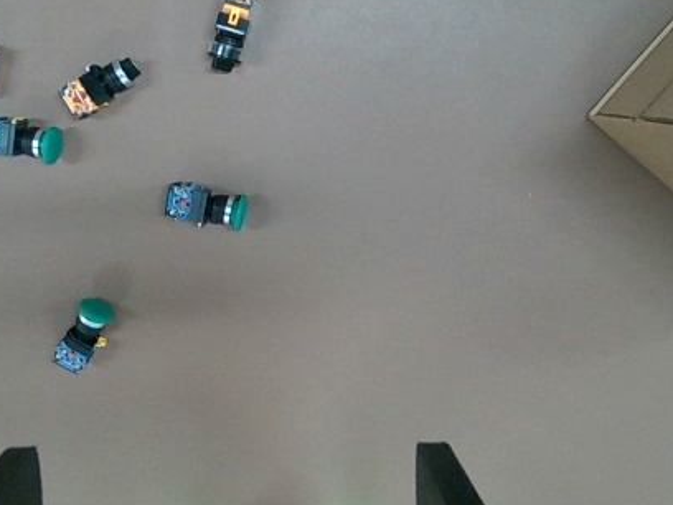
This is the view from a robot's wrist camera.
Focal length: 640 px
foreground pick, the spot at pixel [461, 284] vs the spot at pixel [235, 0]	the spot at pixel [235, 0]
the spot at pixel [494, 122] distance to camera	0.647 m
the spot at pixel [484, 88] observed depth	0.637 m
